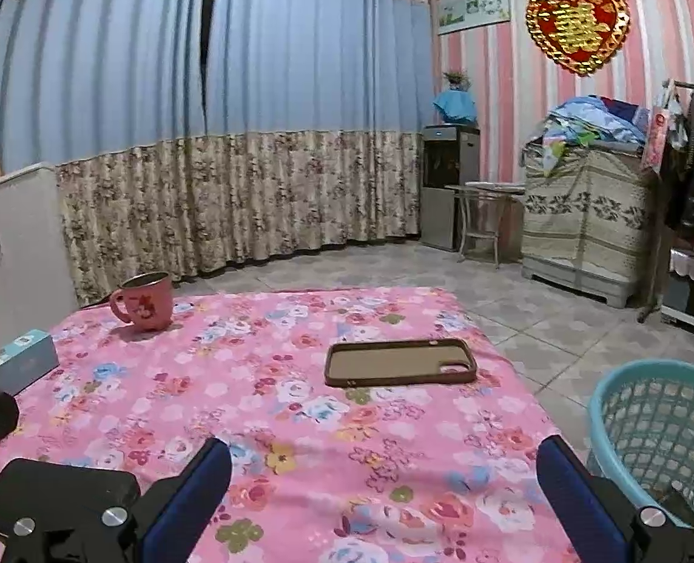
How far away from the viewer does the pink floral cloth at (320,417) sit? 0.29 m.
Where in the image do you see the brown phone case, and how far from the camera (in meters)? (400,361), 0.37 m
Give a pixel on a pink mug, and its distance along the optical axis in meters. (145,302), 0.46 m
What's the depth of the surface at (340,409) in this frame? 0.30 m.
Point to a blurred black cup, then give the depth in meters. Not in the image.
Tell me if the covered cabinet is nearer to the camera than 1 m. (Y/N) N.
